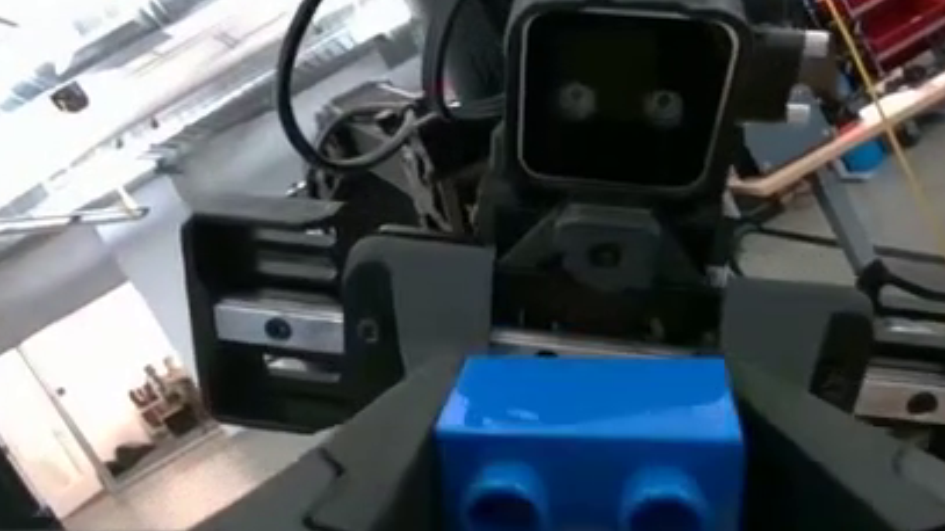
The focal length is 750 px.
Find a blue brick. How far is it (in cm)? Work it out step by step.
Location: (590, 444)
Opposite edges: (444, 511), (737, 511)
Size in pixels = 737 - 444 = 293 px
True size ≈ 3.0 cm
Distance = focal length × true size / size in pixels = 750 × 3.0 / 293 = 7.7 cm
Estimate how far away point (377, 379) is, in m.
0.157
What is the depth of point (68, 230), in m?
4.685
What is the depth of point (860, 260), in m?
2.438
